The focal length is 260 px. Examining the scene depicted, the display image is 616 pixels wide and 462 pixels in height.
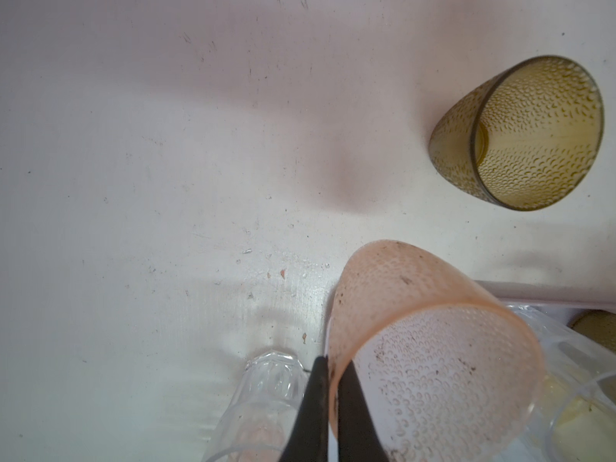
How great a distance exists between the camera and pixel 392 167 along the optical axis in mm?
203

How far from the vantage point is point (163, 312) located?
238mm

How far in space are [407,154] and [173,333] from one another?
24.9cm

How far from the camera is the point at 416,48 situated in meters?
0.182

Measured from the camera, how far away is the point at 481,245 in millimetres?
219

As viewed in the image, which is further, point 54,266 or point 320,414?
point 54,266

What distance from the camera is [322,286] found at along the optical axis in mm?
231

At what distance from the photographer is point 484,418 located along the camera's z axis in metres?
0.099

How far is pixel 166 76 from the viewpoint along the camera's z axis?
191mm

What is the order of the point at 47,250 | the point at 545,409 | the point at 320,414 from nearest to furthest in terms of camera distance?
the point at 320,414, the point at 545,409, the point at 47,250

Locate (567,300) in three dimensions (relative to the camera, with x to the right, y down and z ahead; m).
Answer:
(0.253, 0.064, 0.231)

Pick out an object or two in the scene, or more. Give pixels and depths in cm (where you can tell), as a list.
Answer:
- olive tumbler (519,132): 16.5 cm
- tilted pink dimpled tumbler (419,340)

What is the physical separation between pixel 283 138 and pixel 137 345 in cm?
21.5

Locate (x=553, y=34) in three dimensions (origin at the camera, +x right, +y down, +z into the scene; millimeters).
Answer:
(185, -139, 177)

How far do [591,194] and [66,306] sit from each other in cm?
46.1

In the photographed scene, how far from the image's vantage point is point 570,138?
0.136m

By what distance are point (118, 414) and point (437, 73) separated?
1.307 feet
